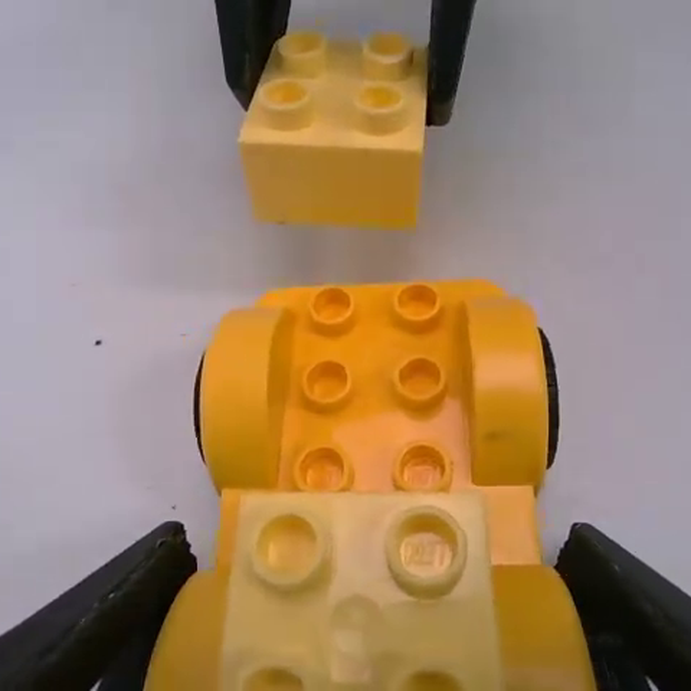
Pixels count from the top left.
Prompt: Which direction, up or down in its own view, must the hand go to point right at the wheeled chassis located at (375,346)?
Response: Up.

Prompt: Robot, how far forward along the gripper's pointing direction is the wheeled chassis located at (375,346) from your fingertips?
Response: About 2.4 cm.

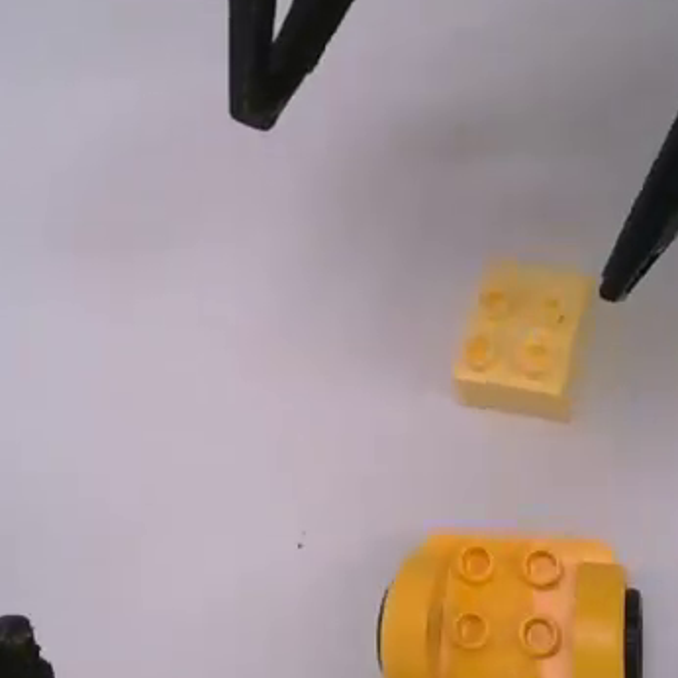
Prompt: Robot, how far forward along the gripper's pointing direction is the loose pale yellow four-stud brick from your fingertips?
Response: About 12.3 cm.

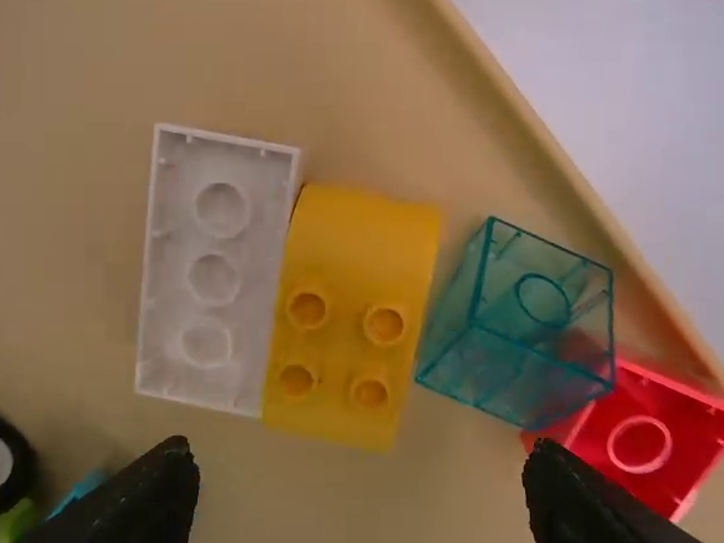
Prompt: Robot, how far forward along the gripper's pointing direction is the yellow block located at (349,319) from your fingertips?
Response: About 1.9 cm.

